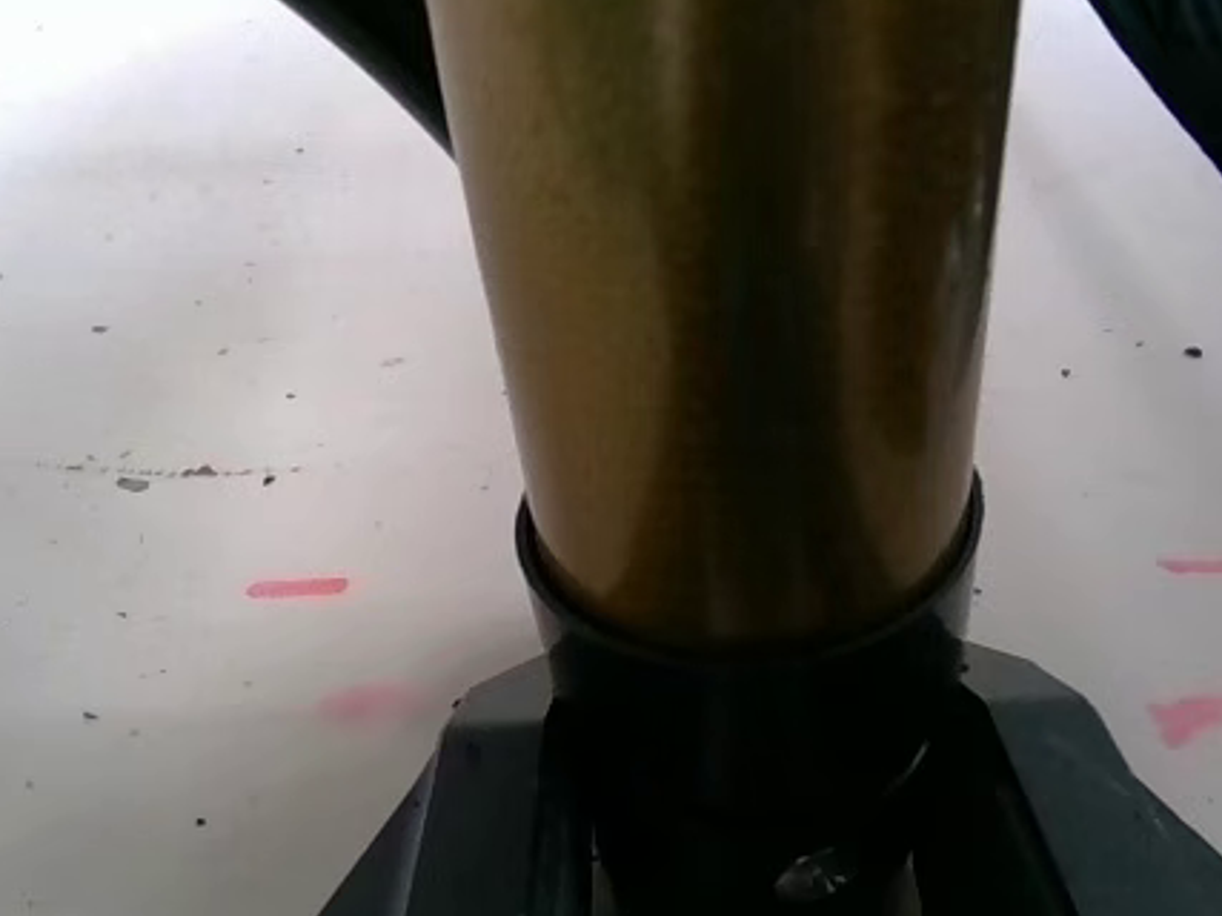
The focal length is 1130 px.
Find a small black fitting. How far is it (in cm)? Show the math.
Position in the image: (748, 788)
Edges: (547, 754), (939, 731)
Apparent span = √((939 - 547)² + (754 - 731)²) = 393 px
Physical span ≈ 2.7 cm
Distance from the camera = focal length · physical span / apparent span = 1130 · 2.7 / 393 = 7.8 cm
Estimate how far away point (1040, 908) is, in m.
0.064
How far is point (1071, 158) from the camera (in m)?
0.194
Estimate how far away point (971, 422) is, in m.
0.064
